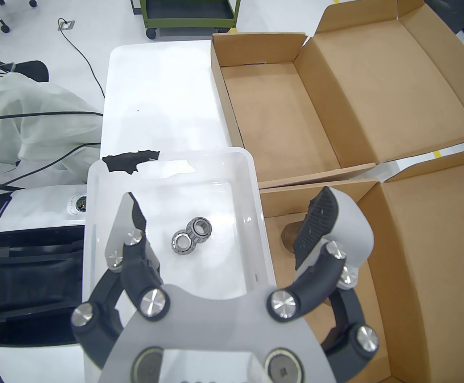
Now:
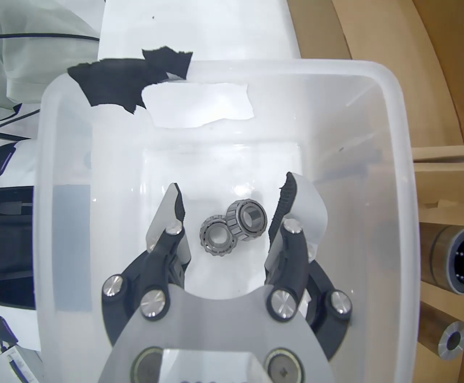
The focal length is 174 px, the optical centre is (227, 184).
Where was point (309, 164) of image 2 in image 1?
[236, 193]
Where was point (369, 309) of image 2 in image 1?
[258, 264]
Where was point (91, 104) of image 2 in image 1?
[109, 171]
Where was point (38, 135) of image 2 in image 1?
[87, 188]
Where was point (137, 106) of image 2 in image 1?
[133, 171]
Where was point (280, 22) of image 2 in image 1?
[216, 110]
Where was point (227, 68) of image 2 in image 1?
[175, 155]
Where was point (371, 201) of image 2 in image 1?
[250, 207]
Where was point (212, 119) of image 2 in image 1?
[174, 173]
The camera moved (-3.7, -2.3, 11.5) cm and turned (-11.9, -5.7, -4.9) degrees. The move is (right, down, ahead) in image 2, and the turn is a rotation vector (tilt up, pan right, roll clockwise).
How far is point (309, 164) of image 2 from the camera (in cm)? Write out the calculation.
Match in image 1: (236, 193)
Lens distortion: small
Corrected for the turn = (236, 193) rotated by (11.9, 5.7, 4.9) degrees = (254, 158)
Parallax in x = 254 - 309 = -55 px
Pixels from centre = 254 - 227 = 27 px
Depth = (focal length · move right - pixels from centre · move ahead) / parallax = (174 · (-3.7) - 27 · 11.5) / (-55) = (-643.8 - 310.5) / (-55) = -954.3 / (-55) = 17.4 cm
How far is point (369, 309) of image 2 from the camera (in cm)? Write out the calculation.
Match in image 1: (258, 264)
Lens distortion: too large to triangulate
Depth by eye ≈ 9.8 cm
